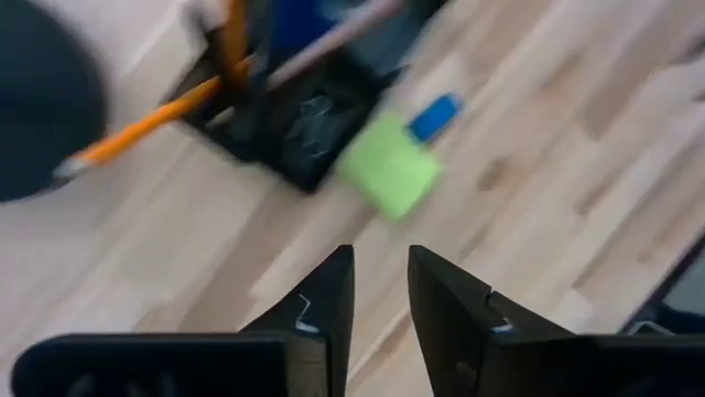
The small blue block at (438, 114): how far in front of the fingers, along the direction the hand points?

Roughly 21.9 cm.

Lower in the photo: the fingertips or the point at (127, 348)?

In the photo, the point at (127, 348) appears lower than the fingertips.

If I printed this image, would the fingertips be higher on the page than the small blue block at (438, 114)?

No.

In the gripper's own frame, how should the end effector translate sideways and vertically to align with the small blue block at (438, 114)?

The gripper should go 6.2 cm to the right and 2.1 cm up.

